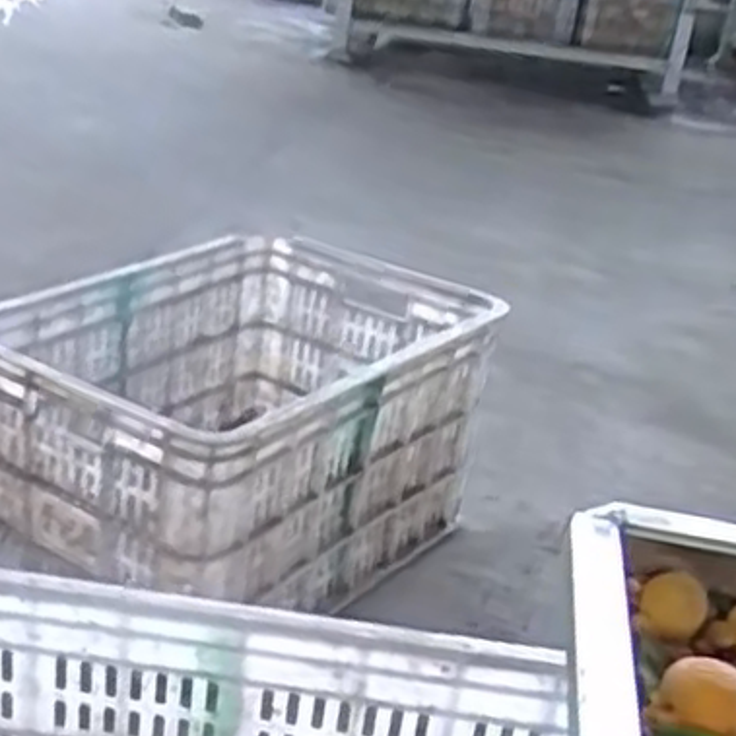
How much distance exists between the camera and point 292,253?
157.0 cm

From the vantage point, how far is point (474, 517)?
5.120 feet

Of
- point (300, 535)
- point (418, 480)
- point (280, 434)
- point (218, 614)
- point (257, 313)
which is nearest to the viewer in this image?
point (218, 614)

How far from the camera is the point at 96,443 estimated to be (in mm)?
1096

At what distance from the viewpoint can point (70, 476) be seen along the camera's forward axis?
1145 mm

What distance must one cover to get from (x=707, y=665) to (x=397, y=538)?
0.887 metres

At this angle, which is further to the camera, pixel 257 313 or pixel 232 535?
pixel 257 313

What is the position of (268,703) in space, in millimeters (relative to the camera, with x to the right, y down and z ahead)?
(-67, 227, 823)

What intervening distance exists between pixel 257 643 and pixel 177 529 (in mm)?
297

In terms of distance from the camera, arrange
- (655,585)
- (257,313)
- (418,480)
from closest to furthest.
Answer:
(655,585)
(418,480)
(257,313)

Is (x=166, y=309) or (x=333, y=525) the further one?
(x=166, y=309)

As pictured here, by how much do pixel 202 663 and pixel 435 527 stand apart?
711 millimetres

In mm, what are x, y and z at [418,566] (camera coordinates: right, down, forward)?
(58, 233, 1460)

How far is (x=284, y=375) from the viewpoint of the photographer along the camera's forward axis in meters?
1.671

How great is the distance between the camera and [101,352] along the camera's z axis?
1387mm

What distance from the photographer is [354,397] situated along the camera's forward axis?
1.195 meters

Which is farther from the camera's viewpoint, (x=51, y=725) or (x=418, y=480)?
(x=418, y=480)

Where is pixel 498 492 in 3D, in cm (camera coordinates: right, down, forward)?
(16.5, 16.0, 160.8)

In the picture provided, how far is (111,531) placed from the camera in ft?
3.692

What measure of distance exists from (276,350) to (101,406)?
593 millimetres

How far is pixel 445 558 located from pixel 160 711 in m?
0.685

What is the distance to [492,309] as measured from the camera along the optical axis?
1454 millimetres

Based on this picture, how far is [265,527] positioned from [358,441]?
15.3 cm
